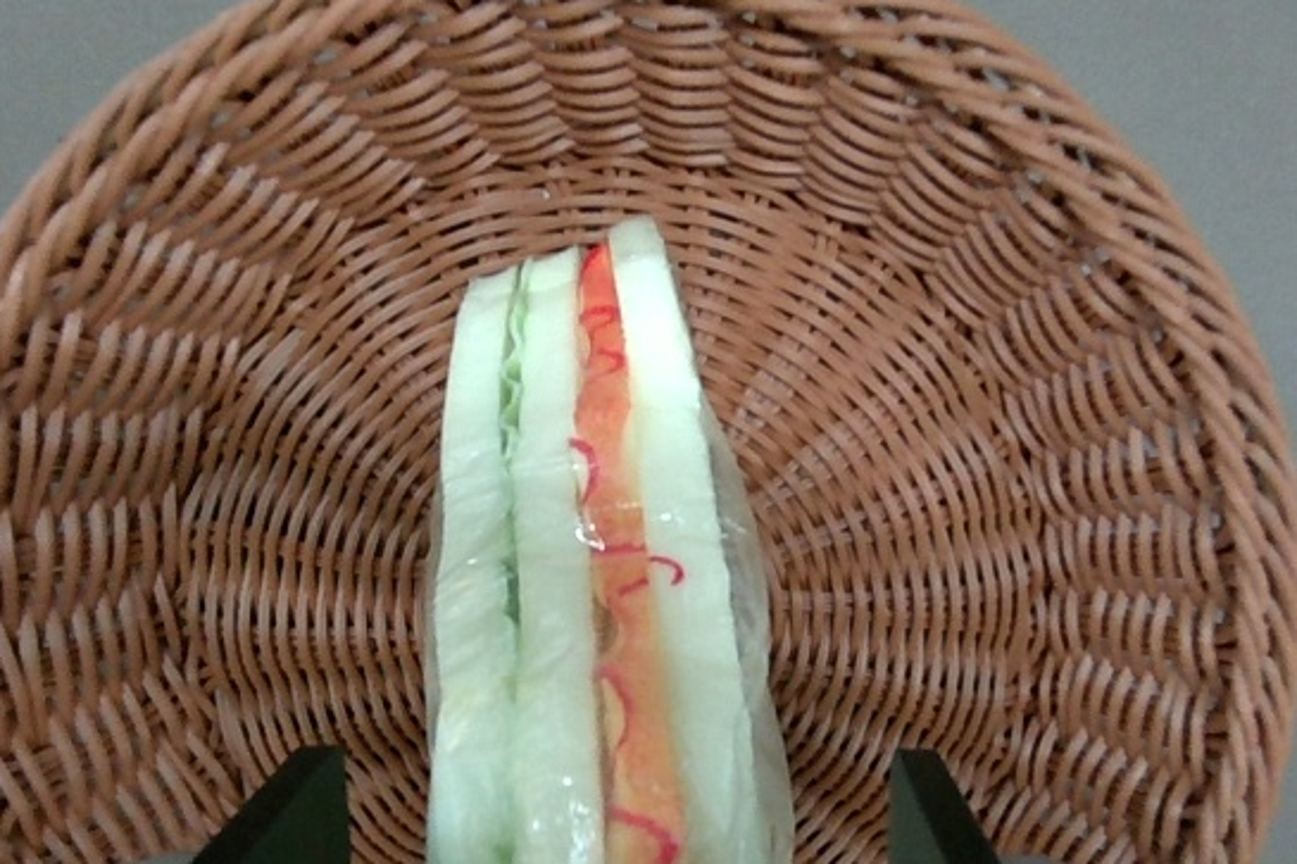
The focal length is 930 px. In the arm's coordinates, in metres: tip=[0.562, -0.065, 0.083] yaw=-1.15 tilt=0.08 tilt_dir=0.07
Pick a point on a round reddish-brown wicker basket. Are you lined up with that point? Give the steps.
Round reddish-brown wicker basket: pixel (1045, 484)
Where the gripper would land: (625, 765)
Gap right in the picture ~ 0.101 m
Gap up in the picture ~ 0.041 m
Picture right, in the arm's axes = (cos(yaw), sin(yaw)) = (cos(-1.15), sin(-1.15)) = (0.408, -0.913)
Picture up, in the arm's axes = (-sin(yaw), cos(yaw)) = (0.913, 0.408)
Move = gap right * picture right + gap up * picture up = 0.101 * (0.408, -0.913) + 0.041 * (0.913, 0.408) = (0.079, -0.075) m
Goal = tip + move = (0.562, -0.065) + (0.079, -0.075) = (0.641, -0.140) m
Length of the move = sqrt(0.079**2 + (-0.075)**2) = 0.109 m
Lined up (within 0.02 m)? 0.109 >= 0.02, so no
